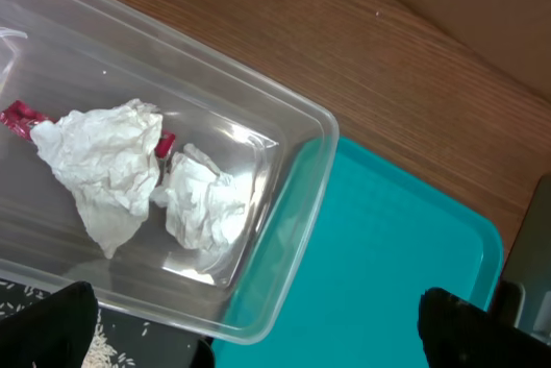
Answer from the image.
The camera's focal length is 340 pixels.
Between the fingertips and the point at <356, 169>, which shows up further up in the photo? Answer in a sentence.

The point at <356, 169> is further up in the photo.

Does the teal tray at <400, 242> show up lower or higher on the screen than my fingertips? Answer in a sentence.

The teal tray at <400, 242> is higher in the 2D image.

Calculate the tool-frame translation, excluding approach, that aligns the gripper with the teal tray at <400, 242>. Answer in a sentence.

The alignment correction needed for the teal tray at <400, 242> in the gripper frame is 6.6 inches to the right and 6.7 inches down.

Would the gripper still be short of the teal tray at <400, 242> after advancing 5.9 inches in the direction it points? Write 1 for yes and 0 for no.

1

